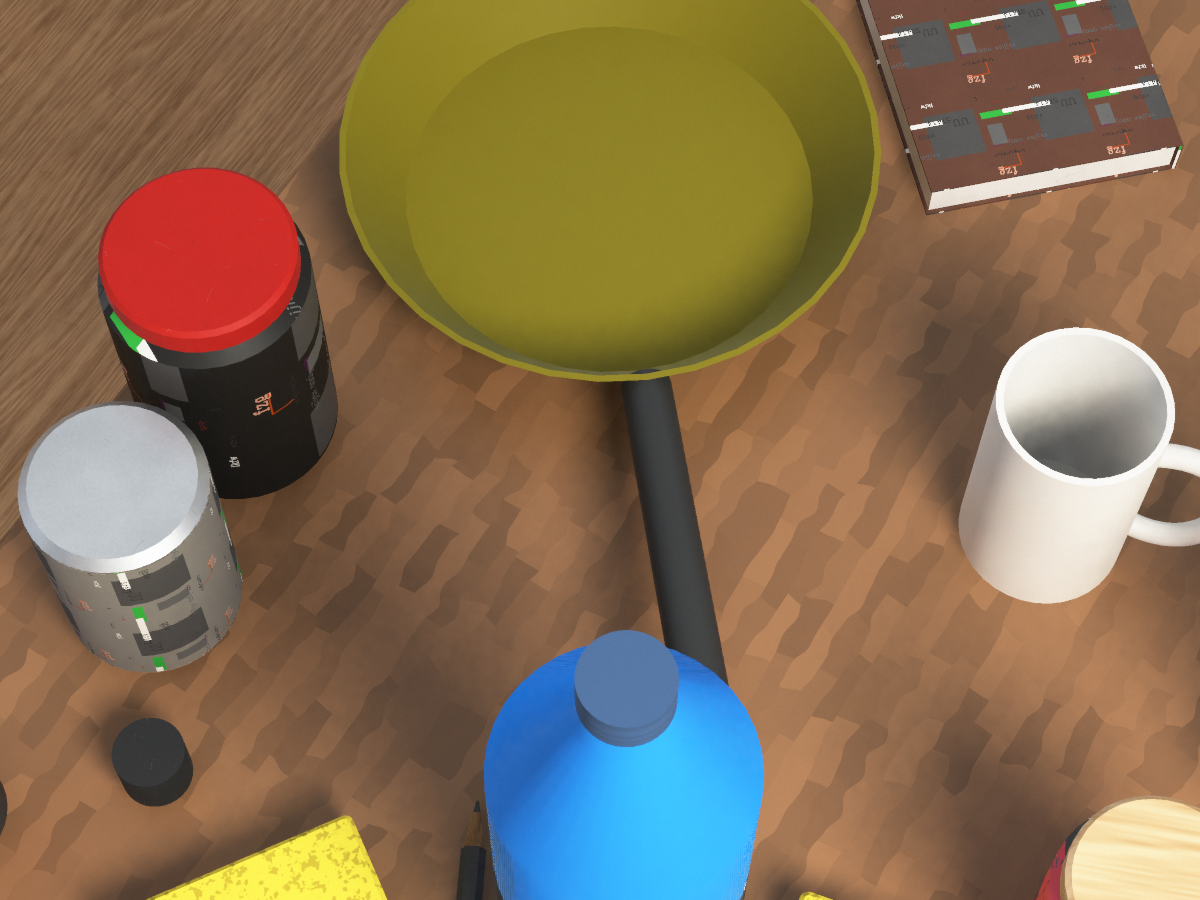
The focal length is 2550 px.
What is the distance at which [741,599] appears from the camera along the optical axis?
107.8cm

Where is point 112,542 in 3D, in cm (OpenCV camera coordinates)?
(-18.5, 3.5, 96.8)

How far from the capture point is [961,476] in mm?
1104

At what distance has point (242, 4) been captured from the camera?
2.160 meters

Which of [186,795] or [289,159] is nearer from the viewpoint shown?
[186,795]

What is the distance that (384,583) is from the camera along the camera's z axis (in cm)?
108.1

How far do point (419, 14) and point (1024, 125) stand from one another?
0.921ft

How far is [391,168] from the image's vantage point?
45.56 inches

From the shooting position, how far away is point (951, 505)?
1098 millimetres

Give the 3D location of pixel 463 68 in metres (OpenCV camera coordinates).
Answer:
(-0.064, -0.178, 1.191)

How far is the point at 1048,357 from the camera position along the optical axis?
1.019m

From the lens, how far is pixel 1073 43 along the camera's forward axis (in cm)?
118.3

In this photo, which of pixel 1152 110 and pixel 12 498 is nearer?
pixel 1152 110

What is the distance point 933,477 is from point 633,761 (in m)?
0.392

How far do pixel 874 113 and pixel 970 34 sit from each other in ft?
0.272

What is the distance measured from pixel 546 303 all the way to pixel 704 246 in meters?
0.077

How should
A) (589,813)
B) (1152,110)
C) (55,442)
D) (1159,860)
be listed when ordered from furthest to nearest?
1. (1152,110)
2. (55,442)
3. (1159,860)
4. (589,813)
